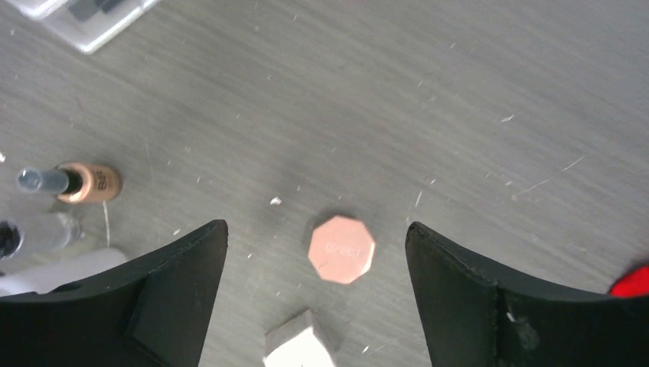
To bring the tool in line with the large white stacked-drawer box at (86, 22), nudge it left.
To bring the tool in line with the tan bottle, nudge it left.
